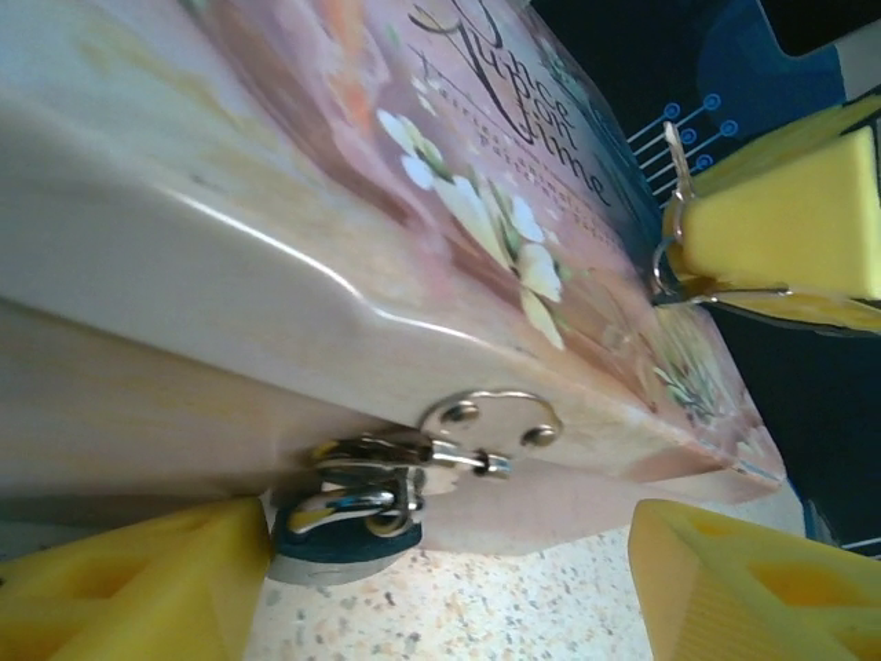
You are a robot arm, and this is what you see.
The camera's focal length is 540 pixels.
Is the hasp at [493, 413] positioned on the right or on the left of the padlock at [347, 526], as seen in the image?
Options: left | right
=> right
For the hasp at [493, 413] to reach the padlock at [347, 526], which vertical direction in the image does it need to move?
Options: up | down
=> down
